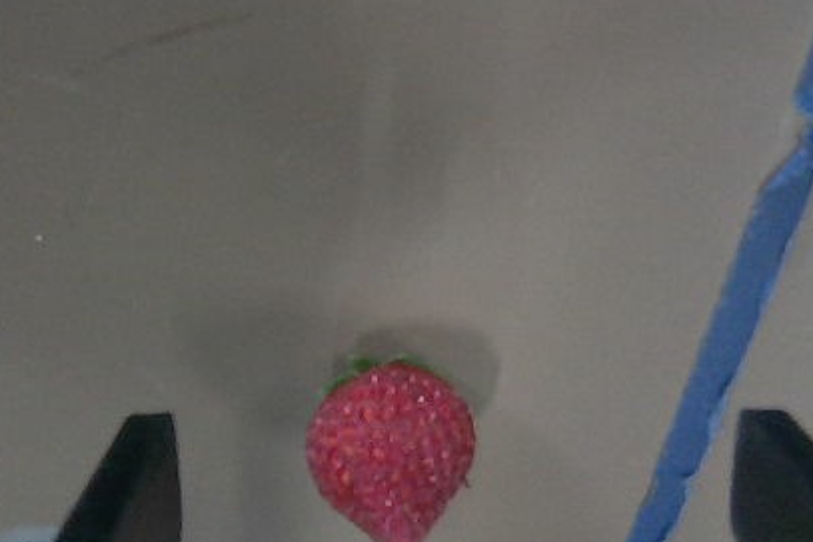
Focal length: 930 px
Input: Does the strawberry fit in 4 cm of space side to side?
Output: Yes.
